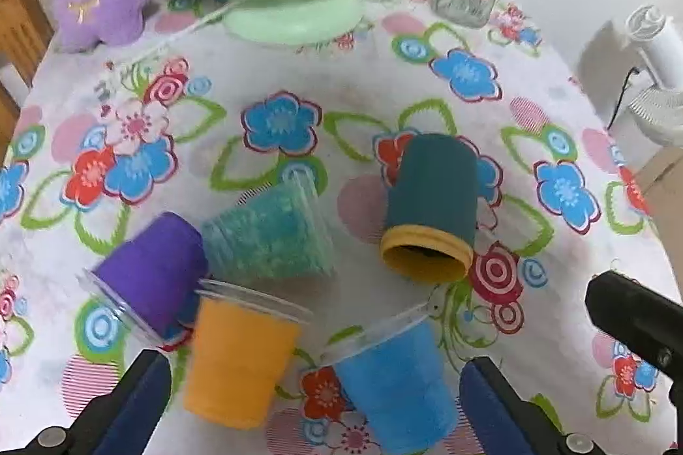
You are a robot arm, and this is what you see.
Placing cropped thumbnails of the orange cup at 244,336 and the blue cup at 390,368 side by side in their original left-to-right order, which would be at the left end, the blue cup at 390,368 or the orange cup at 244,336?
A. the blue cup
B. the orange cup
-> B
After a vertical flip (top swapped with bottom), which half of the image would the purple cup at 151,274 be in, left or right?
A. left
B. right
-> A
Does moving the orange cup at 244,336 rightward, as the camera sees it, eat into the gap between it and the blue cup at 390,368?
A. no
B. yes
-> B
